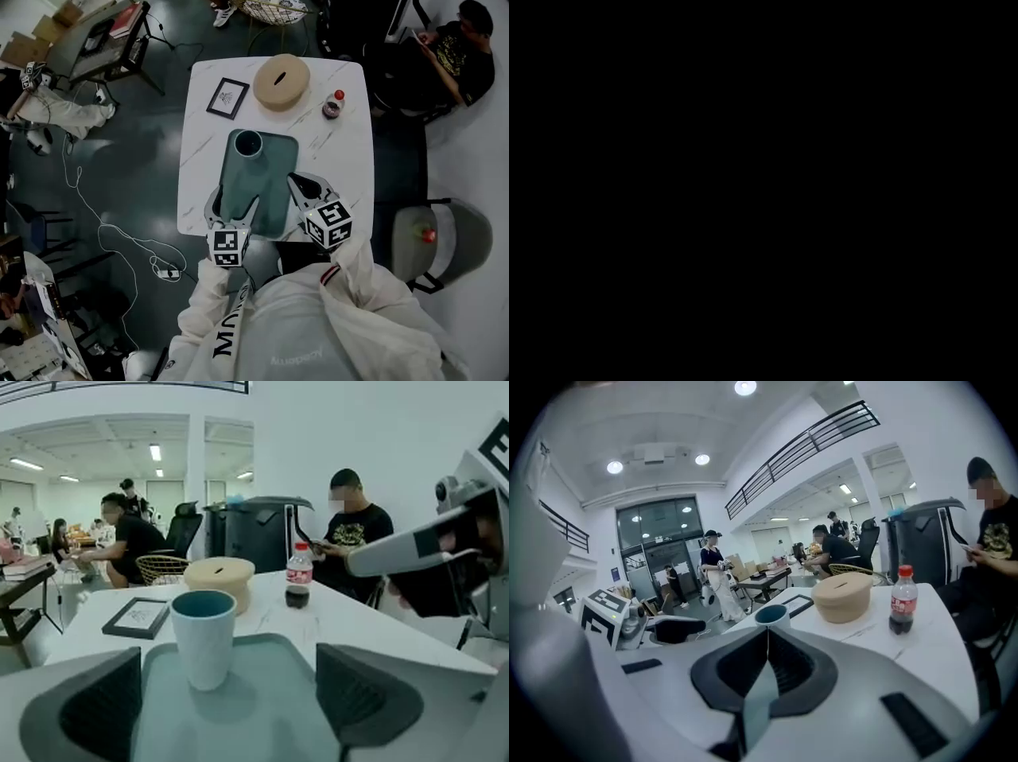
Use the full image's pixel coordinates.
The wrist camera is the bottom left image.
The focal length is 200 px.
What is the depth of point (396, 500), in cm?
100.7
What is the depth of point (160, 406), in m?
2.32
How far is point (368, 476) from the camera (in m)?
1.17
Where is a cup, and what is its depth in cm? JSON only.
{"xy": [204, 636], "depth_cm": 20.5}
